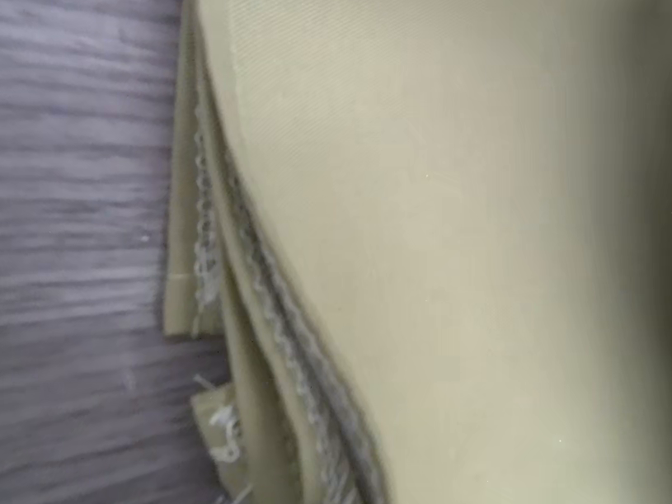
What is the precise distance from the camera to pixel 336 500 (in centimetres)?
8.0

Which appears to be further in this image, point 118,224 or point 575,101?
point 575,101

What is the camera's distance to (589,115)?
0.412ft

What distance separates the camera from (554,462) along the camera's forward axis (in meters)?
0.112

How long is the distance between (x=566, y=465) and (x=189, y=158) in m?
0.094

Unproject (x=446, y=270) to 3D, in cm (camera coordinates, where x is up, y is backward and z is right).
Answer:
(-0.3, -10.0, 2.0)

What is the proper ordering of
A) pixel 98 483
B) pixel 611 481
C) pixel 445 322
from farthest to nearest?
pixel 611 481, pixel 445 322, pixel 98 483

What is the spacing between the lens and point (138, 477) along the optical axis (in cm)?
8.2

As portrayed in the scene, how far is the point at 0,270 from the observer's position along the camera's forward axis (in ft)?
0.240

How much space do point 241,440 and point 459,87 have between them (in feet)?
0.229

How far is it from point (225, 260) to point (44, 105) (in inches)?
1.23

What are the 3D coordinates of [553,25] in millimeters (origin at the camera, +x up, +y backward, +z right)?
(45, -120, 47)

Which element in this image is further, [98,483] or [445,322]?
[445,322]

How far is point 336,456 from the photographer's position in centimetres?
8.1

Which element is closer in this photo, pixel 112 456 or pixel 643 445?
pixel 112 456

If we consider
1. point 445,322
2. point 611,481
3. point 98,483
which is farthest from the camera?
point 611,481

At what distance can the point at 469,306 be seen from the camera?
0.336ft

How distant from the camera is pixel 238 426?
8.7 cm

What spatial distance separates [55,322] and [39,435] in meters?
0.014

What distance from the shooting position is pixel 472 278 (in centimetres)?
10.3

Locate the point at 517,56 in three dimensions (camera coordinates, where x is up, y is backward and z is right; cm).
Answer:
(3.7, -11.3, 3.7)

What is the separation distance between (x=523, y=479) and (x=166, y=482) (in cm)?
6.8
